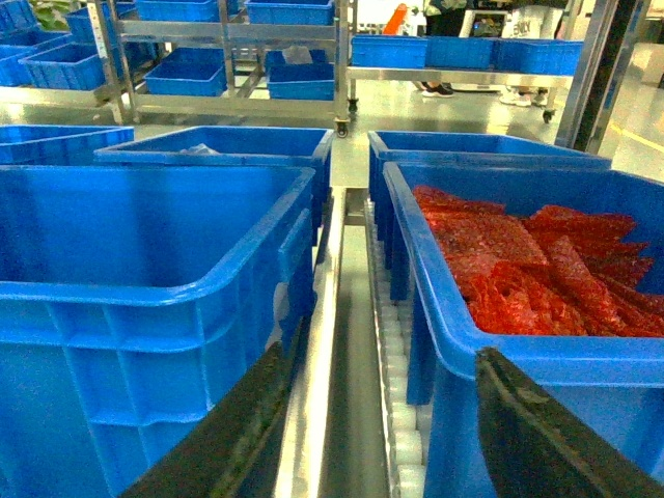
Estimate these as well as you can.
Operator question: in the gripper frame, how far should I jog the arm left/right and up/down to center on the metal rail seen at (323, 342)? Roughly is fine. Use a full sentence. To line the gripper up with the metal rail seen at (323, 342) in its own frame, it should move 3 centimetres left and 26 centimetres down.
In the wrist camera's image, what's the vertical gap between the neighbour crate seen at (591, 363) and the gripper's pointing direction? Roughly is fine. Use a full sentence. For the arm to point straight at the neighbour crate seen at (591, 363), its up/down shift in the gripper's own frame is 5 centimetres down.
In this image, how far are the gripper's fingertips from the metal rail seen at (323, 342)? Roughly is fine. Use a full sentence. Right now, the metal rail seen at (323, 342) is 39 centimetres from the gripper tips.
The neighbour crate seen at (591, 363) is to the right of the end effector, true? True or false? true
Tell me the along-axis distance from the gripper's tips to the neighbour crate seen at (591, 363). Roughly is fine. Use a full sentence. Depth-wise, along the approach, the neighbour crate seen at (591, 363) lies in front of the fingers by 5 centimetres.
